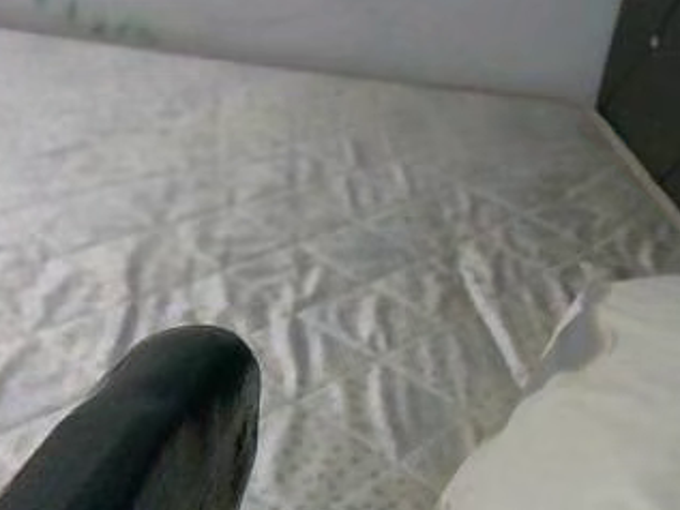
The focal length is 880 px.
Which is farther away in this picture, the surface at (361, 277) or the surface at (299, 466)? Tell me briefly.
The surface at (361, 277) is the farther one.
Which is farther away in this picture, the surface at (352, 412) or the surface at (590, 500)? Tell me briefly.
The surface at (352, 412) is the farther one.
Which is farther away in this picture, the surface at (393, 251) or the surface at (174, 307)? Tell me briefly.
The surface at (393, 251) is the farther one.
